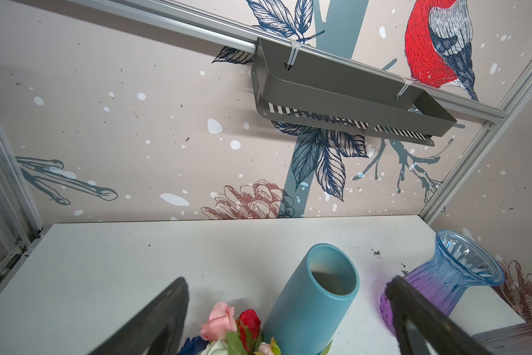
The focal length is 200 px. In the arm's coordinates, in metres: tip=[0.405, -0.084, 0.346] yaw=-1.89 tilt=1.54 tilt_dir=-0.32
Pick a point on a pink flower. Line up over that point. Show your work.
Pink flower: at (221, 324)
Going straight down, the gripper lands: below the image
Gap right in the image: about -0.032 m
Gap up in the image: about 0.100 m
Image right, in the arm's axes = (cos(yaw), sin(yaw)) = (cos(-1.89), sin(-1.89)) = (-0.314, -0.949)
Image up, in the arm's axes = (-sin(yaw), cos(yaw)) = (0.949, -0.314)
Move = gap right * image right + gap up * image up = -0.032 * (-0.314, -0.949) + 0.100 * (0.949, -0.314) = (0.105, -0.001) m
Target = tip + move = (0.405, -0.084) + (0.105, -0.001) = (0.510, -0.085) m
Distance to move = sqrt(0.105^2 + (-0.001)^2) = 0.105 m
Lined up to begin with (within 0.02 m)? 0.105 >= 0.02, so no
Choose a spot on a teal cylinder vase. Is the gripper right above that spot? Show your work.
Teal cylinder vase: at (320, 291)
Going straight down, the gripper lands: below the image
Gap right in the image: about 0.069 m
Gap up in the image: about 0.080 m
Image right, in the arm's axes = (cos(yaw), sin(yaw)) = (cos(-1.89), sin(-1.89)) = (-0.314, -0.949)
Image up, in the arm's axes = (-sin(yaw), cos(yaw)) = (0.949, -0.314)
Move = gap right * image right + gap up * image up = 0.069 * (-0.314, -0.949) + 0.080 * (0.949, -0.314) = (0.054, -0.091) m
Target = tip + move = (0.405, -0.084) + (0.054, -0.091) = (0.459, -0.175) m
Distance to move = sqrt(0.054^2 + (-0.091)^2) = 0.106 m
Lined up (within 0.02 m)? 0.106 >= 0.02, so no
